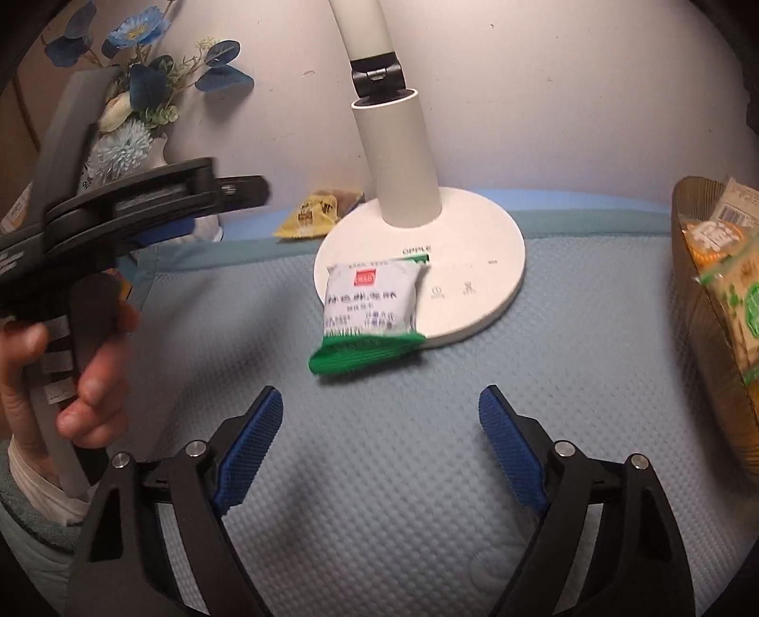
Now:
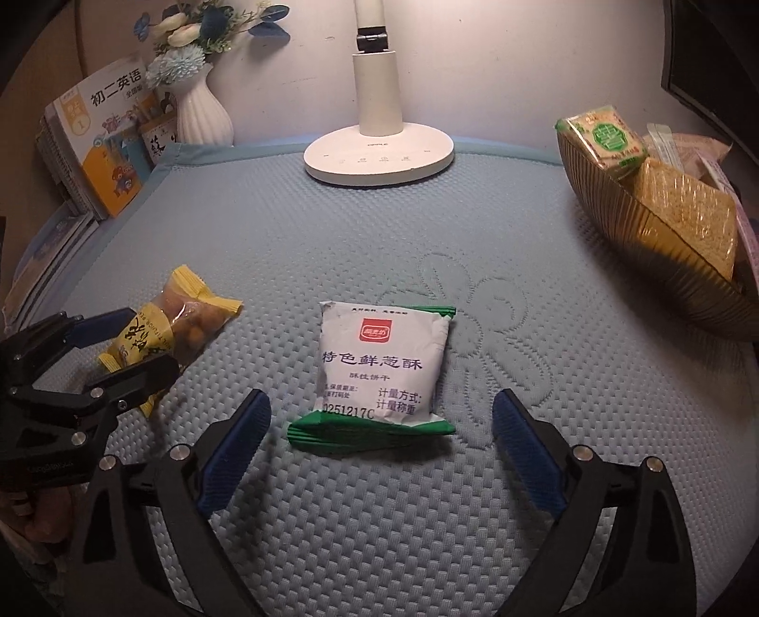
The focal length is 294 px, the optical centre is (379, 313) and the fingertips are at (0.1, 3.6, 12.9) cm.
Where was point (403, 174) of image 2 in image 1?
[474, 326]
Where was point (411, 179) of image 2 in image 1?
[483, 326]
